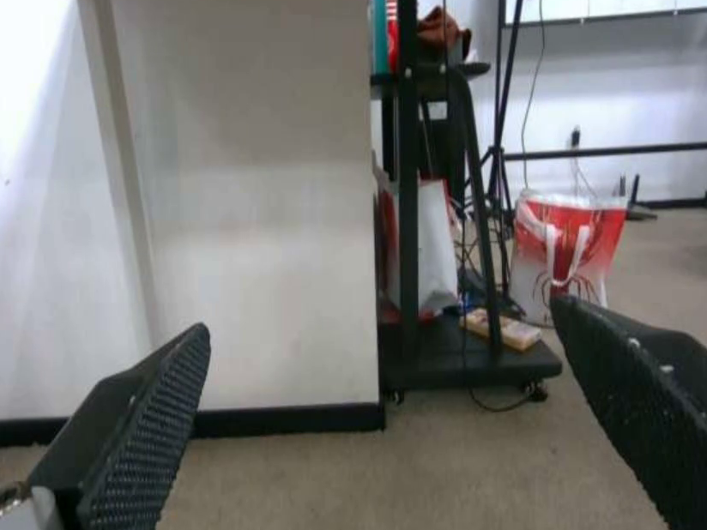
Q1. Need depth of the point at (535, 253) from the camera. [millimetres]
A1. 1296 millimetres.

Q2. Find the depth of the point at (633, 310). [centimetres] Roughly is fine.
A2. 144 centimetres from the camera.

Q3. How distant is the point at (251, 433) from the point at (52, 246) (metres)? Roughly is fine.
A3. Around 0.51 metres, point to point.

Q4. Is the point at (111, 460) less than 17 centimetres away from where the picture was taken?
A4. Yes.

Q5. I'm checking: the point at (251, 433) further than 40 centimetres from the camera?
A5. Yes.

